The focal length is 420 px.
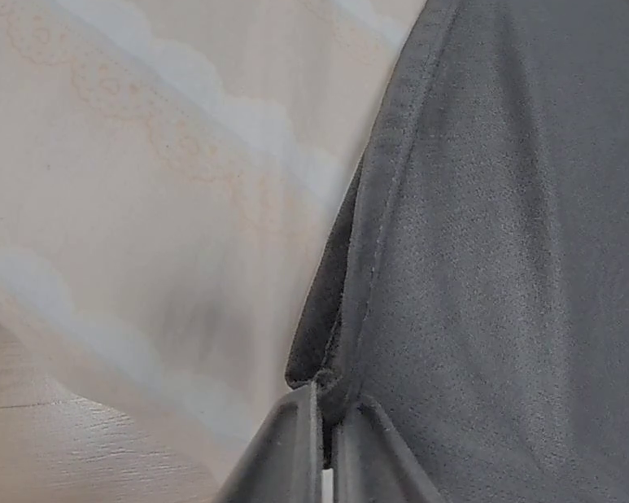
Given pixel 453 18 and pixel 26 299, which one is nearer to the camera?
pixel 26 299

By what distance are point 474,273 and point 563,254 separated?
1.99 inches

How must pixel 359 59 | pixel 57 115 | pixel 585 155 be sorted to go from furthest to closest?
pixel 585 155
pixel 359 59
pixel 57 115

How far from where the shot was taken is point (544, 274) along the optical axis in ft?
0.488

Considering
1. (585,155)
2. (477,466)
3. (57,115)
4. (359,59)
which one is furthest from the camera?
(585,155)

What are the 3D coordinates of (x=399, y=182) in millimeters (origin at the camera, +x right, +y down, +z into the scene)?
(28, -22, 133)

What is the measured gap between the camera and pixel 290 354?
11.6 centimetres

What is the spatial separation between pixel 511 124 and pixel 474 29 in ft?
0.161

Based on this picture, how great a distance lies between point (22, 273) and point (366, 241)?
98mm

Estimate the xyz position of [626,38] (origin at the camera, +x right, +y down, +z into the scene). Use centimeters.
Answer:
(22.5, -14.5, 23.2)

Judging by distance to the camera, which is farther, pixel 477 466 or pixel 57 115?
pixel 477 466

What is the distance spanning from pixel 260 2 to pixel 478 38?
0.330 ft

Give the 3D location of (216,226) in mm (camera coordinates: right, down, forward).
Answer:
(-27, -6, 115)

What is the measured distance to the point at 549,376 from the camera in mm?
140

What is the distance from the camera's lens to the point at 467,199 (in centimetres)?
14.3

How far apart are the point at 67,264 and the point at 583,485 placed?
0.628 feet

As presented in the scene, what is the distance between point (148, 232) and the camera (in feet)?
0.358

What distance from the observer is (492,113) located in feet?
0.518

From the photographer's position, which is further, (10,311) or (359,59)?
(359,59)

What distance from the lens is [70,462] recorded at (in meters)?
0.433

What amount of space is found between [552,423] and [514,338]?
36 millimetres

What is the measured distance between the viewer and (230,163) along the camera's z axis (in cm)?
11.9

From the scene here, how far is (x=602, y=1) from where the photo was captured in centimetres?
23.4
